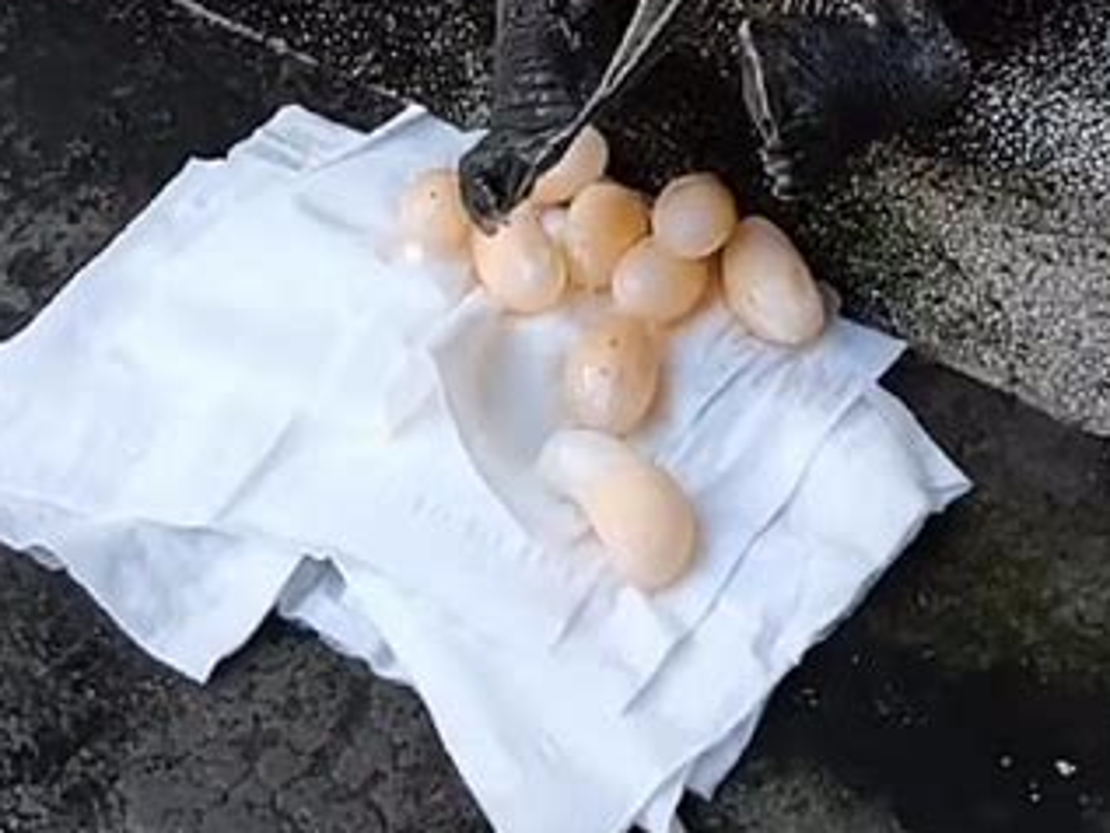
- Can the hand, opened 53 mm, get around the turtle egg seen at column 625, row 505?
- Yes
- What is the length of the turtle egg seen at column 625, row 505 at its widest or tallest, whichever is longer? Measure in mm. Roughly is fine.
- 51 mm
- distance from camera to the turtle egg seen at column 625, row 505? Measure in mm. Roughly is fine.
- 1125 mm
